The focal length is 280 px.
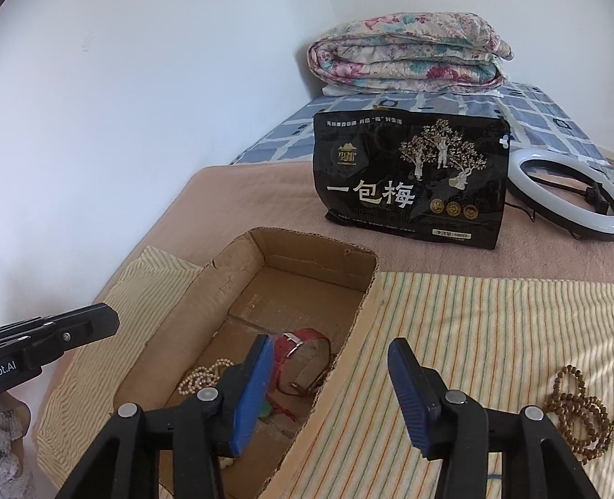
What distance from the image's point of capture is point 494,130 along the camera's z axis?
0.719 ft

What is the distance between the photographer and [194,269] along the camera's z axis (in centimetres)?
39.5

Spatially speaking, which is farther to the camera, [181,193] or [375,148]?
[181,193]

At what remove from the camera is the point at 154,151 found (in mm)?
533

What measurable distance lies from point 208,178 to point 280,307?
0.43m

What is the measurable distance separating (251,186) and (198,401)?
0.51m

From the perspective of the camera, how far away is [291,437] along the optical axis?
0.644 feet

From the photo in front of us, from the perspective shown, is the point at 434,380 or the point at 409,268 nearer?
the point at 434,380

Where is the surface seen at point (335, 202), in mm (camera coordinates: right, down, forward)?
(37, -62, 368)

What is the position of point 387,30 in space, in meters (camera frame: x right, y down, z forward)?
(0.253, -0.758, 0.716)

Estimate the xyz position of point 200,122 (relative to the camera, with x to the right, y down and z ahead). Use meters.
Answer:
(-0.275, -0.326, 0.631)

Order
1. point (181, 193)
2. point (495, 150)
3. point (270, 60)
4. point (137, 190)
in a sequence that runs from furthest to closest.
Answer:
point (270, 60) → point (181, 193) → point (137, 190) → point (495, 150)

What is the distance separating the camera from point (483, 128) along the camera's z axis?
0.23m

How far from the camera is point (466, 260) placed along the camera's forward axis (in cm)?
28.6

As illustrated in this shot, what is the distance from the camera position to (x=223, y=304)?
31.1 centimetres

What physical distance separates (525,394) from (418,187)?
246 millimetres

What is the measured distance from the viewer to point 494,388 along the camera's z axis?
0.578ft

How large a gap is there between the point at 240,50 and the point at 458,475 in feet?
3.10

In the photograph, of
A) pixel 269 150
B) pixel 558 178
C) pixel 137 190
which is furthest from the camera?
pixel 269 150

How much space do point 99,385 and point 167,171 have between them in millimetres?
470

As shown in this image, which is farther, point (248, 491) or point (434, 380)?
point (248, 491)

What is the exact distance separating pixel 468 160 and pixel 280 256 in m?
0.24

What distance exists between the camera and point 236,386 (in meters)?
0.08
